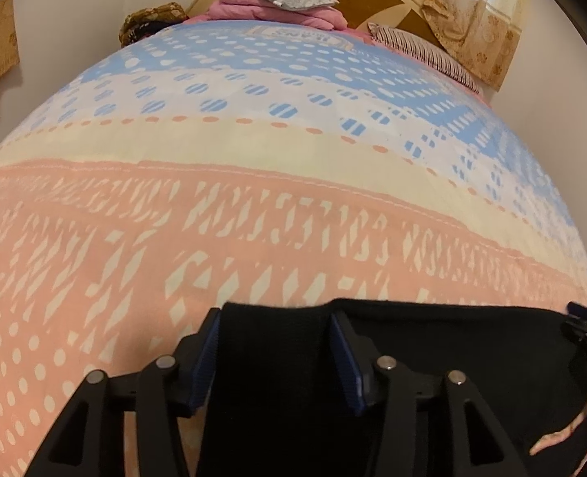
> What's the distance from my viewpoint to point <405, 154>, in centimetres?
about 23.0 cm
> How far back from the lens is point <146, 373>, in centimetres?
about 6.1 cm
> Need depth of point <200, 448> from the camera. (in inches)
about 2.9 in
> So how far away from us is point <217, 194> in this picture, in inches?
about 6.1 in
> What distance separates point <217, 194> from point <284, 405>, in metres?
about 0.128 m
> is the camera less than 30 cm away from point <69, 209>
yes
